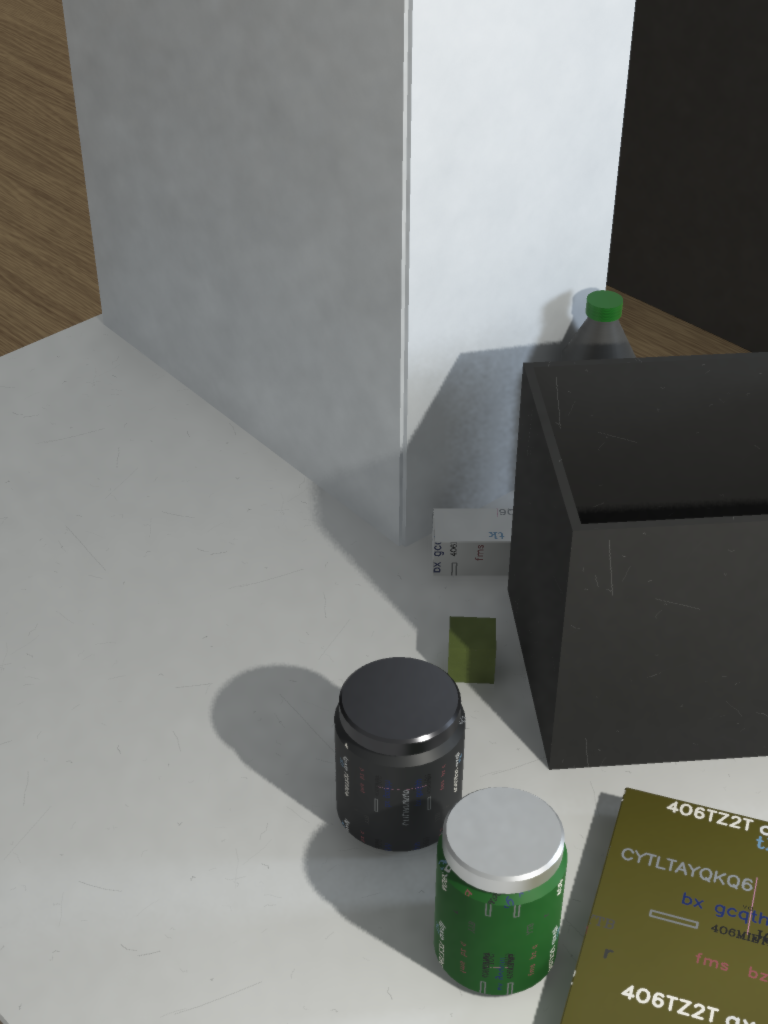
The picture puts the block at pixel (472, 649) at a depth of 1143 mm.
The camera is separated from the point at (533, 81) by 1121 mm.
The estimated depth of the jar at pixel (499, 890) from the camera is 881 mm.
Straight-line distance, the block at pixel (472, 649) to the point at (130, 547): 329 mm.
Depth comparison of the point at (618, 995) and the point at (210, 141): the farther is the point at (210, 141).
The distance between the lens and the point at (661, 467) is 1179 mm.
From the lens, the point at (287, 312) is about 1286 mm away.
